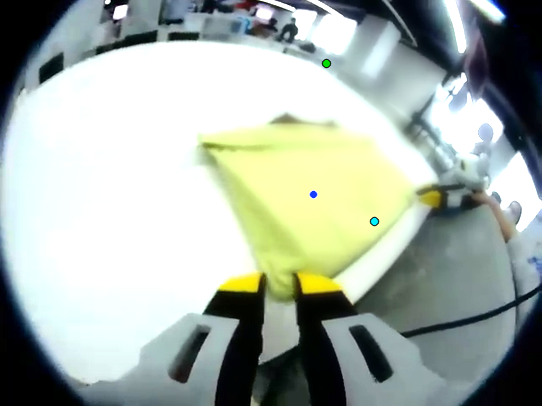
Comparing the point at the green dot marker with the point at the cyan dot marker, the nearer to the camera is the point at the cyan dot marker.
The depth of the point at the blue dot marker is 0.183 meters.
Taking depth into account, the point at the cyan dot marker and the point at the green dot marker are 2.891 meters apart.
